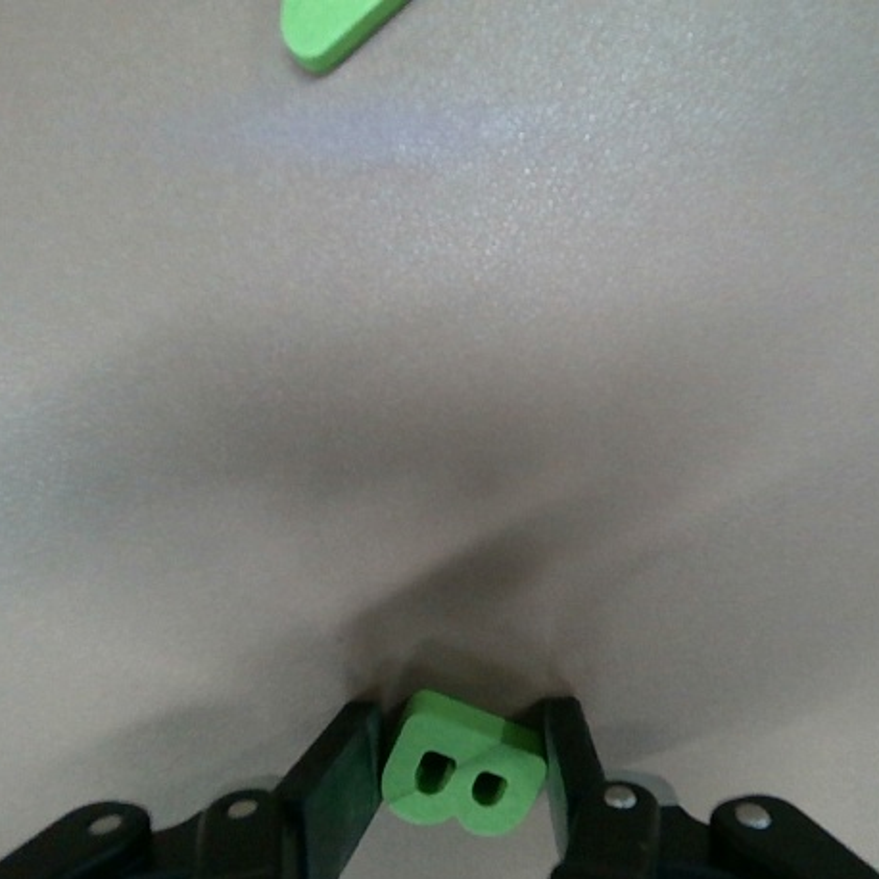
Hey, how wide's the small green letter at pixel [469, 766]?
Approx. 30 millimetres.
